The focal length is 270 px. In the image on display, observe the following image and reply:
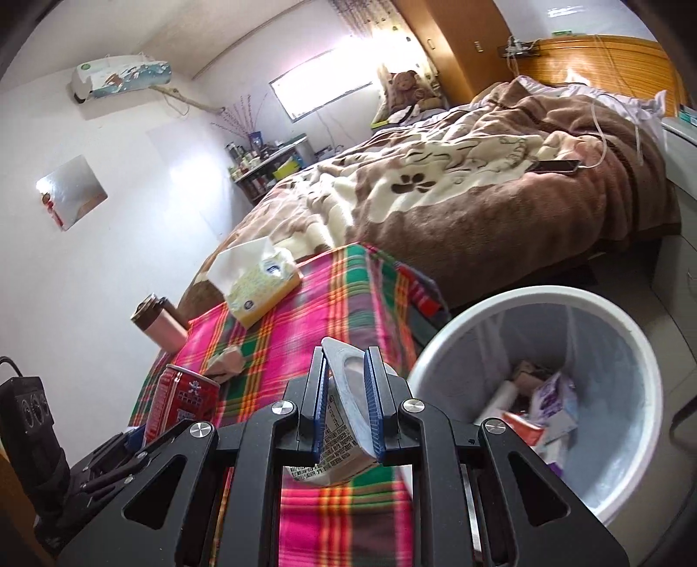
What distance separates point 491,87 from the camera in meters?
1.20

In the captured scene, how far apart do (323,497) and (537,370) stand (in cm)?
27.7

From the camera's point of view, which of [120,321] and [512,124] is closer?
[512,124]

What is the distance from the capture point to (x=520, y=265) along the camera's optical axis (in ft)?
1.50

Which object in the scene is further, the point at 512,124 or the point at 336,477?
the point at 512,124

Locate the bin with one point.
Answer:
(632, 345)

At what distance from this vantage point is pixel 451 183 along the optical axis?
0.63 m

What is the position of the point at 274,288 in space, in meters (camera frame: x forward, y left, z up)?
(0.424, 0.108, 0.002)

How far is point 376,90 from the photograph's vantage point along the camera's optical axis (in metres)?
2.00

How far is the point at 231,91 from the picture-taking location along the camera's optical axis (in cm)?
202.9

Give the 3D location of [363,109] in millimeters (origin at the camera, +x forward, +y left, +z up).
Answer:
(2148, -210, 1721)

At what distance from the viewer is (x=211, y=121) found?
6.882 ft

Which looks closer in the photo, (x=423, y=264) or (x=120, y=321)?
(x=423, y=264)

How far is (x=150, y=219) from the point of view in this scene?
4.529 ft

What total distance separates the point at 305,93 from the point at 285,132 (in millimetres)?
456

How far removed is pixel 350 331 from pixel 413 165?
61.3cm

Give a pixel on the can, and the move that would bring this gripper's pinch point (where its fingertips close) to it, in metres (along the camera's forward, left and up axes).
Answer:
(181, 404), offset (0.028, 0.117, -0.046)

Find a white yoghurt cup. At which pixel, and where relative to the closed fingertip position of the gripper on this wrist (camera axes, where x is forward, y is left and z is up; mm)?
[338, 436], offset (-33, 2, -22)

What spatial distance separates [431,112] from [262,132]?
5.437 ft

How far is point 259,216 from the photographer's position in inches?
43.73
